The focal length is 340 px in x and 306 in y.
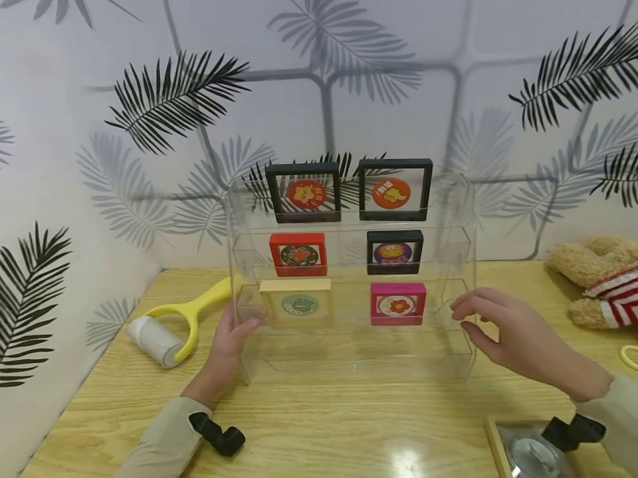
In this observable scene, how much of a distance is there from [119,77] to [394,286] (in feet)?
1.653

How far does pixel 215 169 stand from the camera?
0.585 metres

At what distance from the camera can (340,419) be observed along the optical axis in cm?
44.1

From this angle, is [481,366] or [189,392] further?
[481,366]

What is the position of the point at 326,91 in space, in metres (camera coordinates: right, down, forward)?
(0.011, -0.237, 0.500)

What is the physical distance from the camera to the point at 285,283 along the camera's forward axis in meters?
0.430

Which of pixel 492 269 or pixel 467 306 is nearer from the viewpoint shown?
pixel 467 306

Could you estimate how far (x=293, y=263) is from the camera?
47.1 cm

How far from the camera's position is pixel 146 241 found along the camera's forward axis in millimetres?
678

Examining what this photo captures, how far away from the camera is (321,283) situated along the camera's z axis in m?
0.424

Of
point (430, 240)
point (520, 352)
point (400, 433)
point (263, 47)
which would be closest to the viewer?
point (520, 352)

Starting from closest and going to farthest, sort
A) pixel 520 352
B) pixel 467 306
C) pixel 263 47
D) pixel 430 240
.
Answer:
pixel 520 352 → pixel 467 306 → pixel 263 47 → pixel 430 240

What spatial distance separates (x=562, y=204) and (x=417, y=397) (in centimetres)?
45.2

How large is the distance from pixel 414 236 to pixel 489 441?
28.3cm

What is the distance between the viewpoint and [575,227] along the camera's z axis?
621 millimetres

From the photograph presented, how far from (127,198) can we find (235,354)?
38.2 cm

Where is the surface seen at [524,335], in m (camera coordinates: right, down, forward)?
(0.201, 0.105, 0.325)

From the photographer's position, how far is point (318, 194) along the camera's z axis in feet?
1.477

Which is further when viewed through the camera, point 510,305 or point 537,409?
point 537,409

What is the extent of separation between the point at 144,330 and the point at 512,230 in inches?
26.11

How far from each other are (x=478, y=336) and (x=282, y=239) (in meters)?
0.265

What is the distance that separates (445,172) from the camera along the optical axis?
0.573 m

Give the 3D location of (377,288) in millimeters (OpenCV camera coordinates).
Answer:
(75, 70, 439)
